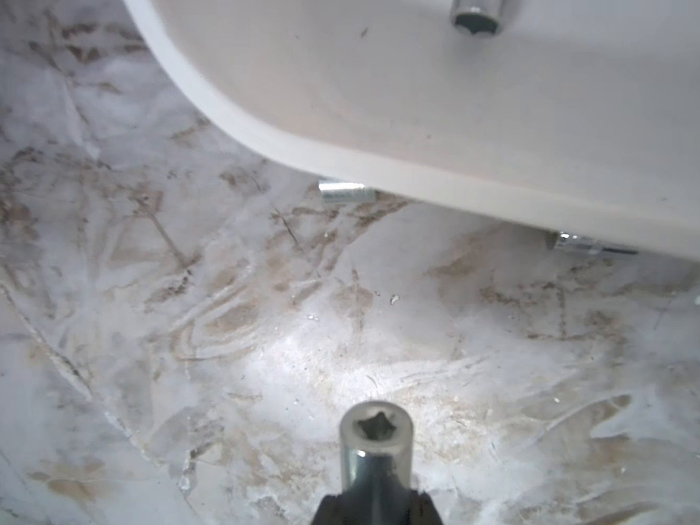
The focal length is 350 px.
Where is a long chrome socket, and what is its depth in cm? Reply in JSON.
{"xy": [376, 426], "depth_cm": 7.7}
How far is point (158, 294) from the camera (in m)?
0.164
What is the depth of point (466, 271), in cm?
13.7
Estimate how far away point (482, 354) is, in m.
0.145
